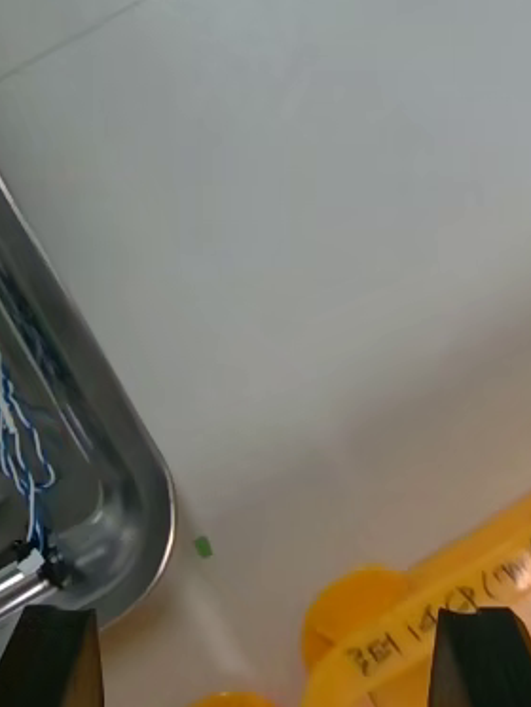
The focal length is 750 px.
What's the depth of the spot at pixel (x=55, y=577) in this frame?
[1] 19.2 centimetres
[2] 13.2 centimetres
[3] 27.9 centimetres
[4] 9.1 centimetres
3

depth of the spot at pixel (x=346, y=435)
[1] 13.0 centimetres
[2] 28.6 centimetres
2

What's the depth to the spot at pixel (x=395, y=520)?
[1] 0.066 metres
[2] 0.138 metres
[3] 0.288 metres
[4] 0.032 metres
3

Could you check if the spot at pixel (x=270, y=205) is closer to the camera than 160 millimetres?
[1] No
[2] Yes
1

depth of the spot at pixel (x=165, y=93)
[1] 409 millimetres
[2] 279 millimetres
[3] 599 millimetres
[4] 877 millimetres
2

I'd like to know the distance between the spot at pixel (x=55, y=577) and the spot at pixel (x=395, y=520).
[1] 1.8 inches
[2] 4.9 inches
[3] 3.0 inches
2

